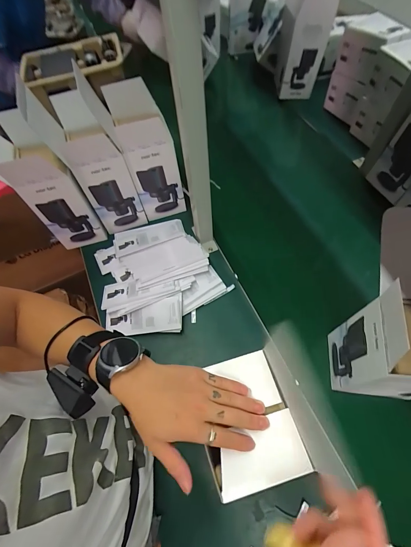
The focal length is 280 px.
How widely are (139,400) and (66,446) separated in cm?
9.7

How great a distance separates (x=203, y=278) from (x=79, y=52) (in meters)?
0.583

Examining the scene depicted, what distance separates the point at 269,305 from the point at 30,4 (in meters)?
1.348

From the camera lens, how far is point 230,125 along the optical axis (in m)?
1.227

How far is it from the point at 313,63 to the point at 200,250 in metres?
0.776

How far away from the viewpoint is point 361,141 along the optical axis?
2.909 feet

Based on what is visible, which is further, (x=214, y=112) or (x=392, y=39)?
(x=214, y=112)

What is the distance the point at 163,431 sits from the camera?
0.302 metres

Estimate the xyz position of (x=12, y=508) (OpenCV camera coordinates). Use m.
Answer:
(-0.161, 0.196, 0.231)

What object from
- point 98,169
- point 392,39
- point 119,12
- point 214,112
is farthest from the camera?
point 214,112

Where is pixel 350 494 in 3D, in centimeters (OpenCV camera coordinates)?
(12.4, 19.0, 23.8)

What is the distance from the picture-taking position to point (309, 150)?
111.3cm

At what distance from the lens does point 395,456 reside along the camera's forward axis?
622 mm

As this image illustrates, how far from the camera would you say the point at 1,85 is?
2.740 feet

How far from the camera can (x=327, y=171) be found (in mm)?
1076

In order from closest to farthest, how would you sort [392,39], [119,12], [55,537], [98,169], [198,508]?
[55,537]
[198,508]
[98,169]
[392,39]
[119,12]

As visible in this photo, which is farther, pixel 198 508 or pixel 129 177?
pixel 129 177

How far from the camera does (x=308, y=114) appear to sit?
1007 millimetres

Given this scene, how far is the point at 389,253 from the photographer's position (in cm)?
40.8

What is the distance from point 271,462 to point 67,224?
2.144 ft

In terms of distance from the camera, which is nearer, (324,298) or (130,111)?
(130,111)

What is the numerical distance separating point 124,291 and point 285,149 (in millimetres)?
955

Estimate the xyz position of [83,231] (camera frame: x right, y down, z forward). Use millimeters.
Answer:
(-319, -111, 725)
